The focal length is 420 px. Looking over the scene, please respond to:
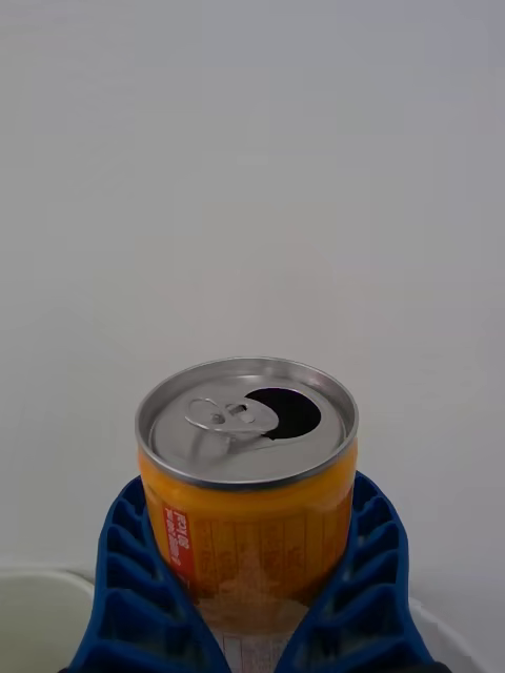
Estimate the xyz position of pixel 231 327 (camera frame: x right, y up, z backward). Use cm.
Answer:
(-0.9, 0.6, -22.3)

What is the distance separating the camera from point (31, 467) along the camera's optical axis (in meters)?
0.264

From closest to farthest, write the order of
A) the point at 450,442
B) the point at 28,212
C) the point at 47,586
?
the point at 28,212 → the point at 450,442 → the point at 47,586

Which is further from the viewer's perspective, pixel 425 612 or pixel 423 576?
pixel 423 576

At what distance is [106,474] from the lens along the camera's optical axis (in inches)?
10.28

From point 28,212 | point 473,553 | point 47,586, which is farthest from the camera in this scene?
point 47,586

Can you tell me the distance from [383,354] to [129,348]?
0.453 ft

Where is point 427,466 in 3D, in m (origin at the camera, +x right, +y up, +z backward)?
(0.105, -0.074, -0.240)

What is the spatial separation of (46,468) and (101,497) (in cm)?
4.0

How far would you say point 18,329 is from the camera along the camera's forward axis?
231 millimetres

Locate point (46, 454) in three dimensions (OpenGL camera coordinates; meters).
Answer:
(-0.127, -0.073, -0.259)

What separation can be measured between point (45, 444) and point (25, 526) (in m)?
0.077

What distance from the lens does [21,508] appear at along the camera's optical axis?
0.279 meters

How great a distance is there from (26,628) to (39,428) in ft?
0.554

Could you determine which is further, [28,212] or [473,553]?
[473,553]

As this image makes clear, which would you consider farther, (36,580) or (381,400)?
(36,580)

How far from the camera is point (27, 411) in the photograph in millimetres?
248

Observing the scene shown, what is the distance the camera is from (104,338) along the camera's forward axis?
0.754 feet

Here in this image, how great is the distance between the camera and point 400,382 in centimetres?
22.4

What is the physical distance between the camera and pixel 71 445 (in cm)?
25.4

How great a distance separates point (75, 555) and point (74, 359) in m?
0.159

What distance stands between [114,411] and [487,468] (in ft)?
0.726

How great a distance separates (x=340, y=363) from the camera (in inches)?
8.88
